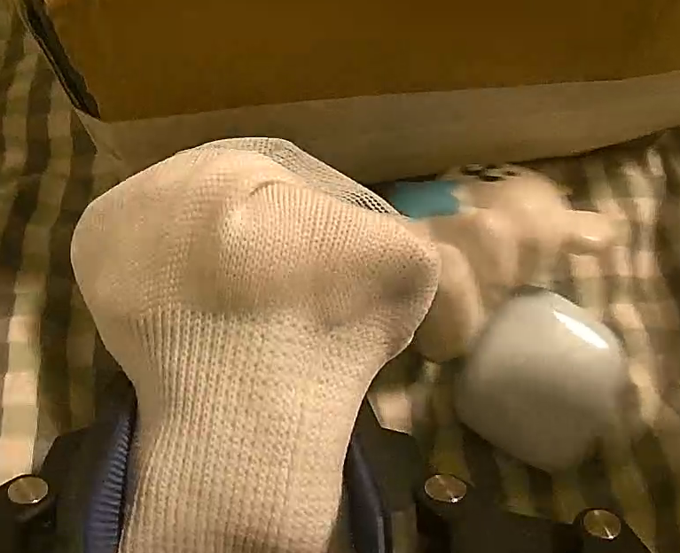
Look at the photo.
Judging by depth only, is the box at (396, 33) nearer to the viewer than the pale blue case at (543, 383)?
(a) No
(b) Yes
(b) Yes
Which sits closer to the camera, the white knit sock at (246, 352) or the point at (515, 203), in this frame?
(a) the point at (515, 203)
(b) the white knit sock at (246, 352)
(b) the white knit sock at (246, 352)
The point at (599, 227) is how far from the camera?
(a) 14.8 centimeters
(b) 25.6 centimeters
(a) 14.8 centimeters
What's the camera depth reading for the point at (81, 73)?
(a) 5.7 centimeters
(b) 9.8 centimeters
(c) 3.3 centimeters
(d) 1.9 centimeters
(b) 9.8 centimeters
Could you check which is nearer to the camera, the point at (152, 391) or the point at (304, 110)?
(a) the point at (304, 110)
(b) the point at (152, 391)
(b) the point at (152, 391)
